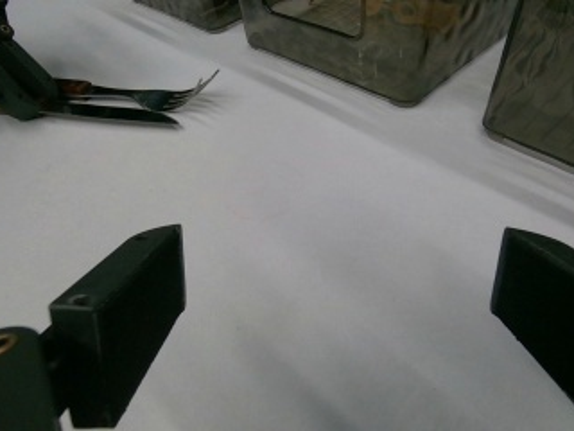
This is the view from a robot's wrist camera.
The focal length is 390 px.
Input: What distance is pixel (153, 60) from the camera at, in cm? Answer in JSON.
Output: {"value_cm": 30.5}
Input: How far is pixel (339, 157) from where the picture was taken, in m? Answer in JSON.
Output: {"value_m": 0.198}
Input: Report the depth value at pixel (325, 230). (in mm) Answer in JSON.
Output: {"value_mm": 168}
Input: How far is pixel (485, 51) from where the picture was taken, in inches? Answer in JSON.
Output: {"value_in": 9.6}
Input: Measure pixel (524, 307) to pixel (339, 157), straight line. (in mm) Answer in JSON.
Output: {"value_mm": 126}
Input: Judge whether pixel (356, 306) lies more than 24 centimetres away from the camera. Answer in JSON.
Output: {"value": false}
